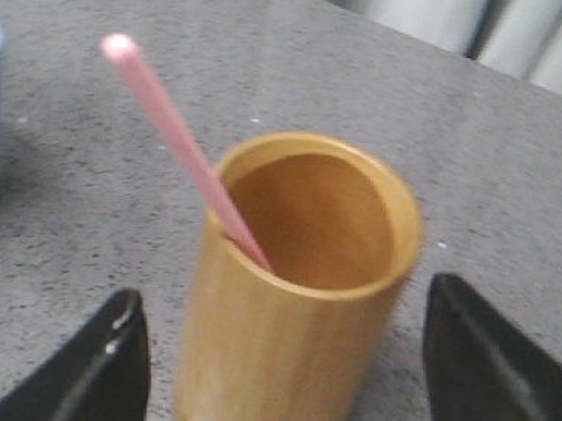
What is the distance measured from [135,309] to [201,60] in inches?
17.84

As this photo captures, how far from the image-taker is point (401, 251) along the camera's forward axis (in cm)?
26.6

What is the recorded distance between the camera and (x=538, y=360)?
0.09 meters

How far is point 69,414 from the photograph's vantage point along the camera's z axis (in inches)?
3.15

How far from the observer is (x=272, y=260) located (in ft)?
1.08

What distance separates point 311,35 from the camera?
1.952 feet

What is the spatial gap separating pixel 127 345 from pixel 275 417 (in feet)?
0.63

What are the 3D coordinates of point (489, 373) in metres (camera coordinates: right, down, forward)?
(0.024, 0.019, 0.087)

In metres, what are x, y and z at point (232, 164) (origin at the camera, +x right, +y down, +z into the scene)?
(-0.018, -0.017, 0.273)

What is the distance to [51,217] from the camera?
0.40 meters

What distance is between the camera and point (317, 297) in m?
0.23

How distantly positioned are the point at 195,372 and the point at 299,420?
0.146 feet

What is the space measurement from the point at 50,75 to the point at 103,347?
0.43m

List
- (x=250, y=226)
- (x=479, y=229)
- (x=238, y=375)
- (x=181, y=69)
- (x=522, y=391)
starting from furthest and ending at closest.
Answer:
(x=181, y=69) > (x=479, y=229) > (x=250, y=226) > (x=238, y=375) > (x=522, y=391)

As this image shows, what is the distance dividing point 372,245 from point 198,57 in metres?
0.29

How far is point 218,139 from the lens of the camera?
1.574 feet

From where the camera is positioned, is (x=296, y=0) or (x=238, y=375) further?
(x=296, y=0)

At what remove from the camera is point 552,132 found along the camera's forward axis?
56.4 centimetres

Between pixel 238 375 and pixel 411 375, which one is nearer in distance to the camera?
pixel 238 375

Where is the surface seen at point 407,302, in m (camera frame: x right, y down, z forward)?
(0.070, 0.050, 0.415)

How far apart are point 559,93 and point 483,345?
570 mm

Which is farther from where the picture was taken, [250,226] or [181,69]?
[181,69]

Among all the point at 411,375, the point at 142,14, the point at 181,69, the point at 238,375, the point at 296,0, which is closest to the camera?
the point at 238,375
